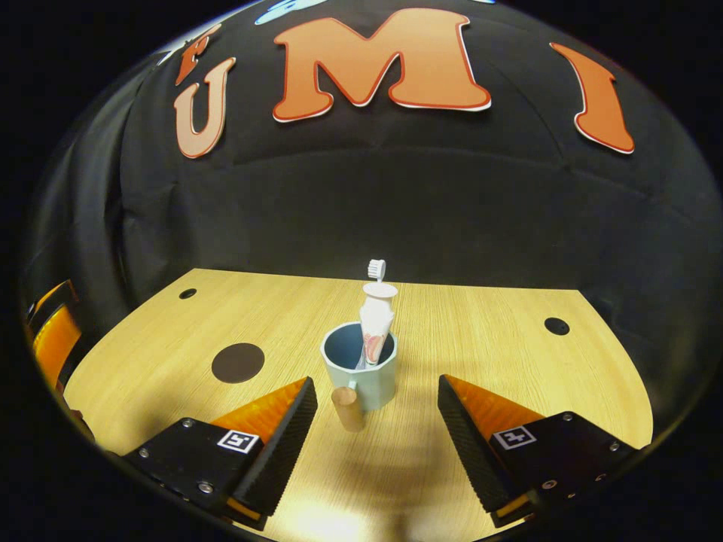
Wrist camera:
Give a pixel on a pale blue cup, and its distance along the optical axis in centimetres.
364,376, 18.8 cm

In terms of distance from the camera, by what margin does the dark round coaster at 238,362 exceed the point at 375,374 (centimetres)?
11.8 cm

Estimate the camera's range to the point at 449,380. Answer in centimetres.
12.5 cm

Locate the tabletop and estimate the distance from the camera (centimetres).
491,339, 31.9 cm

Please compare the point at 187,245 and the point at 203,187 and say which is nearer to the camera.
the point at 203,187

